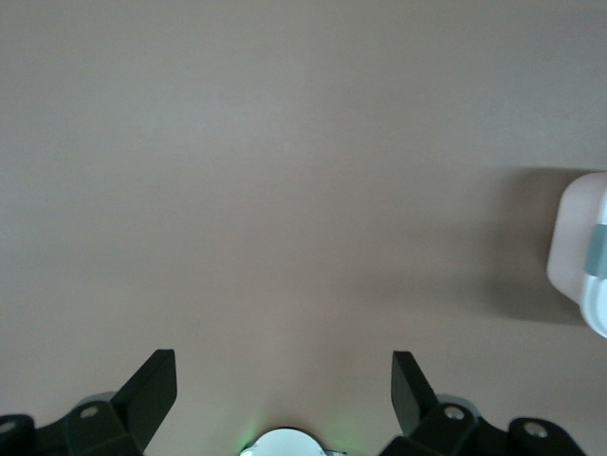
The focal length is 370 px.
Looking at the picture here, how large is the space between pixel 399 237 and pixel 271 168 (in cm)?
24.5

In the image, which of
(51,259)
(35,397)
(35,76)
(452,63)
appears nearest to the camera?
(452,63)

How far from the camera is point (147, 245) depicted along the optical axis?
25.82 inches

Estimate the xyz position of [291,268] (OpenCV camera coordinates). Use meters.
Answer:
(-0.026, 0.063, 0.644)

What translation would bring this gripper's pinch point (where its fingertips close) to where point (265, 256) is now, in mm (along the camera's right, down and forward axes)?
(-62, -21, 479)

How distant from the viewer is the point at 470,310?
2.077 feet

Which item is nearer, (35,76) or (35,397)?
(35,76)

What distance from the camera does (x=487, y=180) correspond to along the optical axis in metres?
0.593

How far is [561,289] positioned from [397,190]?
299 millimetres

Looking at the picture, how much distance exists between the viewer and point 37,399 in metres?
0.732

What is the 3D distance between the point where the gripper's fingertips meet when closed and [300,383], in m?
0.563

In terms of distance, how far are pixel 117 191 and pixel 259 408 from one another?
47.7cm

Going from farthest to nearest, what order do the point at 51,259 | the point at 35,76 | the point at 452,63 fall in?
1. the point at 51,259
2. the point at 35,76
3. the point at 452,63

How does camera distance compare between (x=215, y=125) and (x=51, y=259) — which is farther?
(x=51, y=259)

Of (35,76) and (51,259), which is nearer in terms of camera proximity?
(35,76)

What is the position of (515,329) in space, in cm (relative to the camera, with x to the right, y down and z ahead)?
(36.3, 16.8, 63.3)

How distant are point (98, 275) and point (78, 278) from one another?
40 mm

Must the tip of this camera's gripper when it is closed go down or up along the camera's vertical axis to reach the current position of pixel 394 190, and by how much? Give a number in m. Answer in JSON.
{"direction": "up", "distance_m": 0.131}

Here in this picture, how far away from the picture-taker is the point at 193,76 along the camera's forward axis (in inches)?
23.53

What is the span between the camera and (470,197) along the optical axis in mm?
599

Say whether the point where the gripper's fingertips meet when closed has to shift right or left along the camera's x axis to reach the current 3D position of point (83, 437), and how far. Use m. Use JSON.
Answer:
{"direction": "left", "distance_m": 0.047}

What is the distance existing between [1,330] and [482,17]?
1013 millimetres

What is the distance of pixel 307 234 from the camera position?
630mm

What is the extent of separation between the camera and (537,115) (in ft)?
1.868

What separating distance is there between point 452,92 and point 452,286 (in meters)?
0.317

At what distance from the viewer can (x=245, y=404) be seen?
0.699 metres

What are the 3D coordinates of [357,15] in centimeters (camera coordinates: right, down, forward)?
(7.8, -33.4, 56.3)
